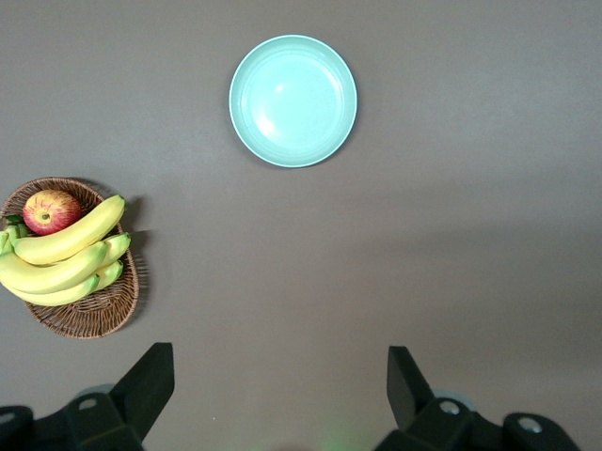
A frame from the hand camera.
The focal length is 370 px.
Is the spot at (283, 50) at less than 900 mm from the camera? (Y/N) Y.
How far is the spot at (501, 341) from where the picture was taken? Approximately 664 mm.
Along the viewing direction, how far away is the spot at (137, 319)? Approximately 650 mm.
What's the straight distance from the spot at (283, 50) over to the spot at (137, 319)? Approximately 522 mm.
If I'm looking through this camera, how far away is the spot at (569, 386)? Approximately 682 mm.
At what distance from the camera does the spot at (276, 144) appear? Approximately 591 mm.
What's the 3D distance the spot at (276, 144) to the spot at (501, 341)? Approximately 539 mm.
